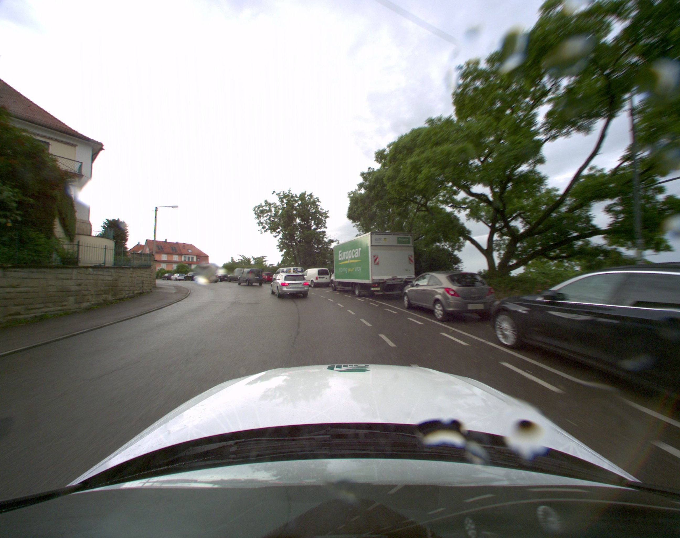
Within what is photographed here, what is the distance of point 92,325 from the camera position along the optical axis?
802 centimetres

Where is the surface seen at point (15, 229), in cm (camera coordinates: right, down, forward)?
(-1112, -127, 858)

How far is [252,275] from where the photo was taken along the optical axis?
2642cm

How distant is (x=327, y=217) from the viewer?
36970 mm

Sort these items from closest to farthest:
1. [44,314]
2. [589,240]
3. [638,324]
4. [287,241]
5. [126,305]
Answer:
[638,324], [44,314], [126,305], [589,240], [287,241]

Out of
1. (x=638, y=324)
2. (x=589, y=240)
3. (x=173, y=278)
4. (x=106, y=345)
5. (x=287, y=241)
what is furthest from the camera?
(x=173, y=278)

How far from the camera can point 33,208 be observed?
9.15 metres

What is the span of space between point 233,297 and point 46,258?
320 inches

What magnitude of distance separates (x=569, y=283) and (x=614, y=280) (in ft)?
2.22

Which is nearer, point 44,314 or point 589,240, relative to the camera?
point 44,314

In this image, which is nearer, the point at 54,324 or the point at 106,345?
the point at 106,345

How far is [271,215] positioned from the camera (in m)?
38.6

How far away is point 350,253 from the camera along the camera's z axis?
1535 cm

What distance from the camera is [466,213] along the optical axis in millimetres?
18574

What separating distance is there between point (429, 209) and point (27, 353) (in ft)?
58.3

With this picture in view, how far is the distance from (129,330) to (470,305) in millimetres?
9718

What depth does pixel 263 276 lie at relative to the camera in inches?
1065

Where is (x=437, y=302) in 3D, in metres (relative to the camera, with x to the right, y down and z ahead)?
(2.82, 1.04, 7.76)

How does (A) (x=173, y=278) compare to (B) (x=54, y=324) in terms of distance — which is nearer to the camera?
(B) (x=54, y=324)

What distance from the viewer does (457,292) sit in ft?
23.8

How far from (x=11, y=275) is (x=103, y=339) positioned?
435 centimetres

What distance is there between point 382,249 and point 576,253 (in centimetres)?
972

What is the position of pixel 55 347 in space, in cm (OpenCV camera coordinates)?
(-670, 184, 589)
